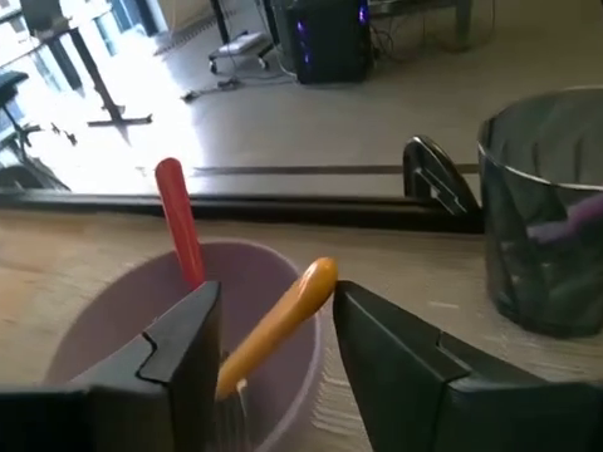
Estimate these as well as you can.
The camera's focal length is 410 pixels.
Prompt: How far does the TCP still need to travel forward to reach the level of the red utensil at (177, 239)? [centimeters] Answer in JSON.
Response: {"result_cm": 14.1}

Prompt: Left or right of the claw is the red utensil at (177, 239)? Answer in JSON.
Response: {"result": "left"}

